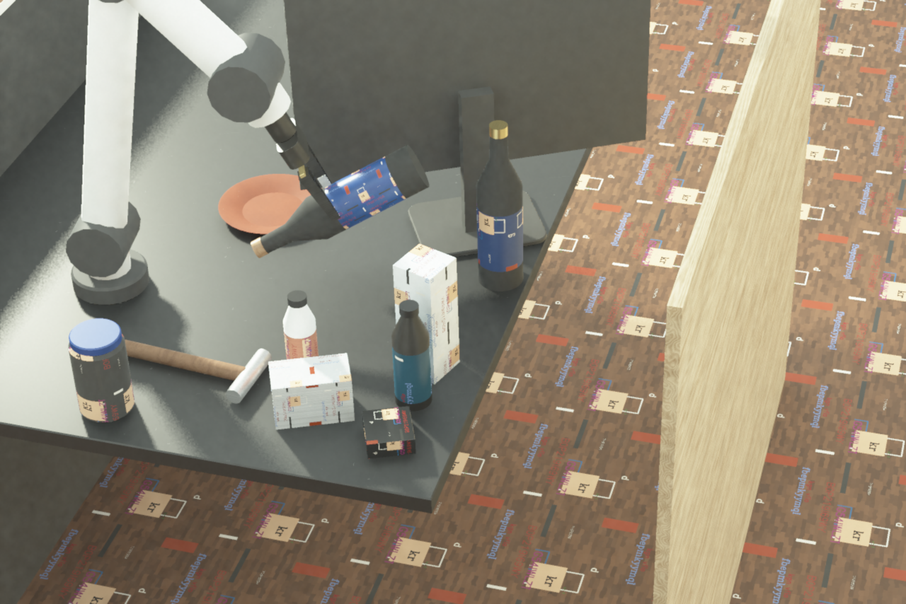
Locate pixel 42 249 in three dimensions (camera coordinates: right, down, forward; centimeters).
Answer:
(-71.6, -9.2, 338.0)

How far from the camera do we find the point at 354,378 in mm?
3066

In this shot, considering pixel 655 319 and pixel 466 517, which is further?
pixel 655 319

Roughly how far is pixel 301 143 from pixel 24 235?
665 mm

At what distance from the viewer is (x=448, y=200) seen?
135.87 inches

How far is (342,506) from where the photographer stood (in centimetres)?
411.3

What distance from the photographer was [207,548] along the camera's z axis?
158.27 inches

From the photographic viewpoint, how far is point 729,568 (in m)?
3.732

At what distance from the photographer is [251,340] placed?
3.152 metres

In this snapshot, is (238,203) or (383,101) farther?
(238,203)

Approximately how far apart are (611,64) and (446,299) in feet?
1.835

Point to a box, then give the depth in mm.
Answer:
(434, 301), 2960 mm

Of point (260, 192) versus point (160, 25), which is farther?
point (260, 192)

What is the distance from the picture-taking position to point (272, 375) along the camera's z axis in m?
2.947

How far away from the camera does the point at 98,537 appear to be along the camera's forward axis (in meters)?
4.057

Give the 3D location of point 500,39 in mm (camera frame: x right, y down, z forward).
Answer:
(79, -433, 3190)

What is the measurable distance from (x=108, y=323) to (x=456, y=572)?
4.052ft

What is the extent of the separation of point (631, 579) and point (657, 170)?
1539mm
